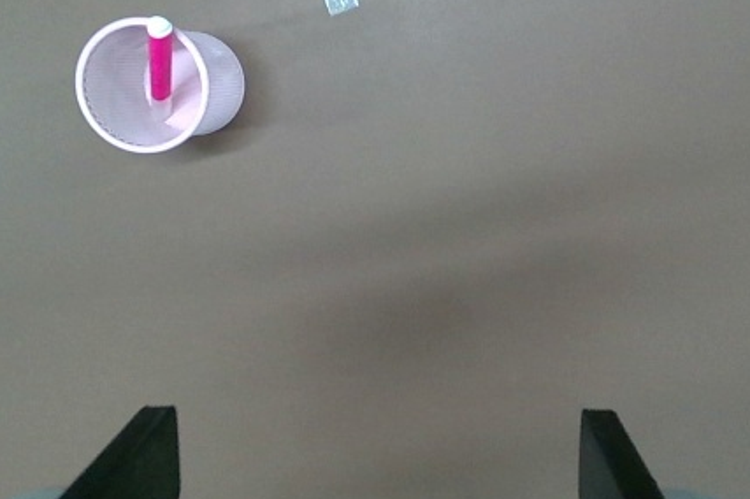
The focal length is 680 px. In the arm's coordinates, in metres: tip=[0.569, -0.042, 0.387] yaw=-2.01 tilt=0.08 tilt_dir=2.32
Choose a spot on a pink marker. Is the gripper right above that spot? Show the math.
Pink marker: pixel (160, 30)
Where the gripper would land: (427, 164)
Error right in the picture ≈ -0.165 m
Error up in the picture ≈ 0.106 m
Picture right, in the arm's axes = (cos(yaw), sin(yaw)) = (cos(-2.01), sin(-2.01)) = (-0.425, -0.905)
Picture up, in the arm's axes = (-sin(yaw), cos(yaw)) = (0.905, -0.425)
Move = error right × picture right + error up × picture up = -0.165 × (-0.425, -0.905) + 0.106 × (0.905, -0.425) = (0.166, 0.104) m
New position = tip + move = (0.569, -0.042) + (0.166, 0.104) = (0.735, 0.062) m
Length of the move = √(0.166² + 0.104²) = 0.196 m
Lined up (within 0.02 m)? 0.196 ≥ 0.02, so no
